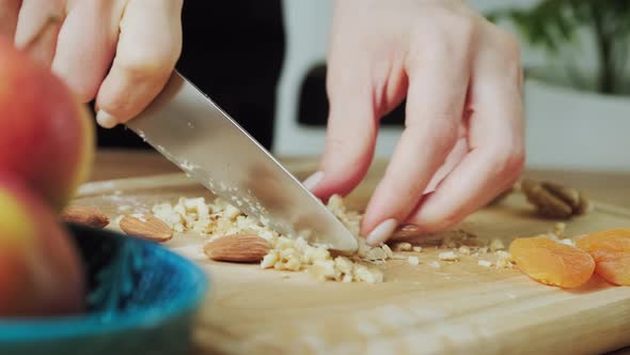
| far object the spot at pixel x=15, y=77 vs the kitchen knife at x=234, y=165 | The kitchen knife at x=234, y=165. |
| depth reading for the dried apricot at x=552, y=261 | 46.9 cm. |
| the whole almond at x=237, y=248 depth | 46.2 cm. |
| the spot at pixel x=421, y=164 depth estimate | 50.6 cm. |
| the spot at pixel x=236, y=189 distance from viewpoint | 49.8 cm. |
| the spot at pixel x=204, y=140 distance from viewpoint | 49.0 cm. |
